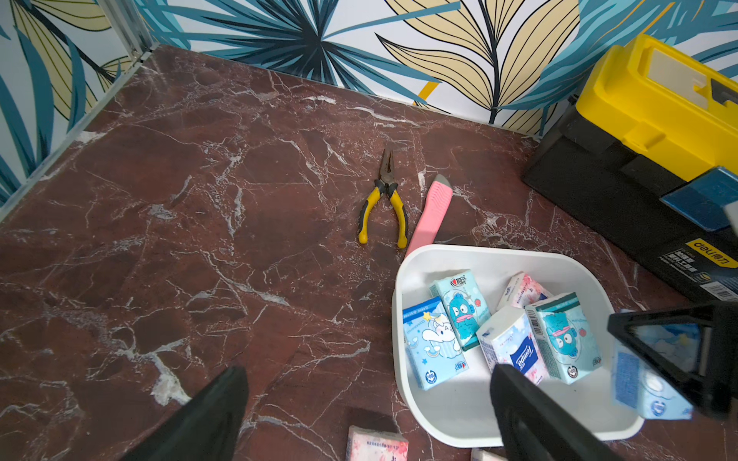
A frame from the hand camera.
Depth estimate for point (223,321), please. Depth: 26.8 centimetres.
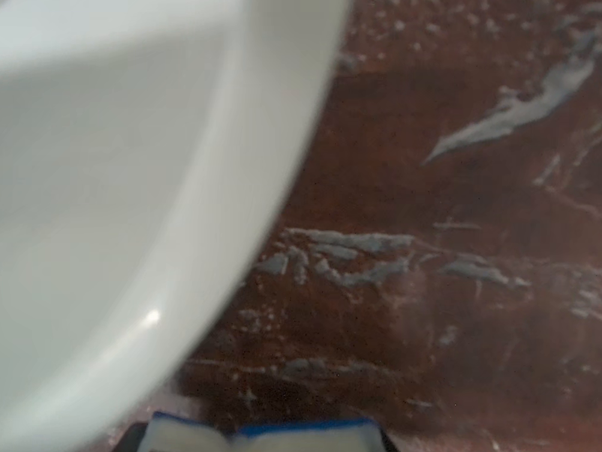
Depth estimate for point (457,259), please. Depth: 9.7 centimetres.
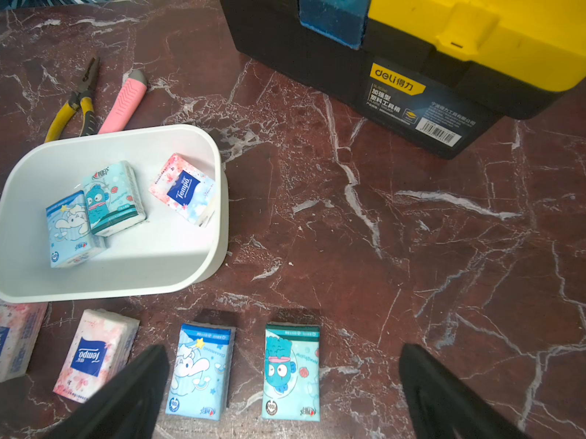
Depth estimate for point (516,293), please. Depth: 26.2 centimetres.
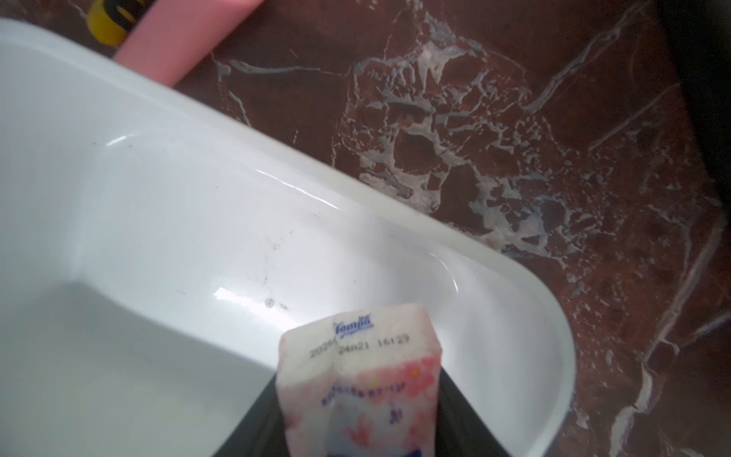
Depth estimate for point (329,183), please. Depth: 7.8 centimetres.
